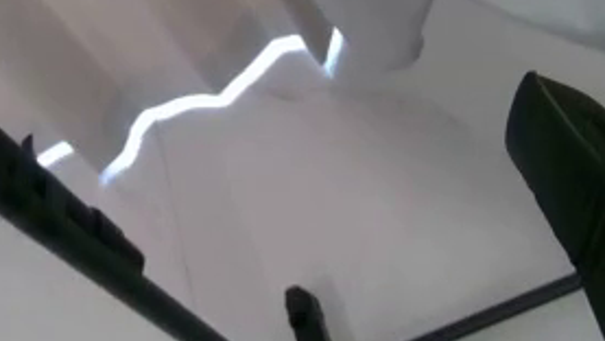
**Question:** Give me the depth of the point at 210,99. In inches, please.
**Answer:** About 47.7 inches

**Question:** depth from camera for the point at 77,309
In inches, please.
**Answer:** About 43.1 inches

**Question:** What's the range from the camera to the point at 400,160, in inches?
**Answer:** About 39.7 inches

